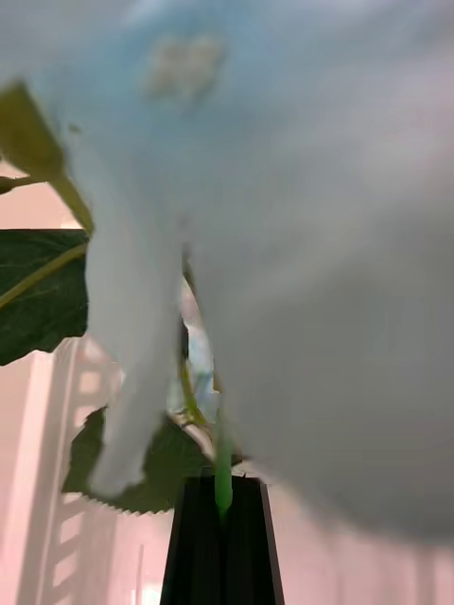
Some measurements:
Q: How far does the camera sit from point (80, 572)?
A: ~28.1 centimeters.
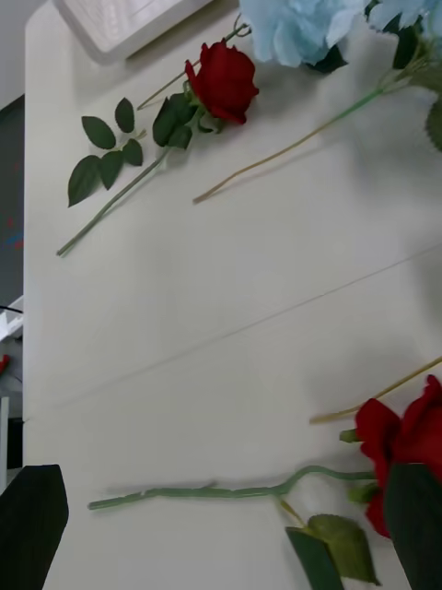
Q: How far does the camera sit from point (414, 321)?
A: ~26.2 centimeters.
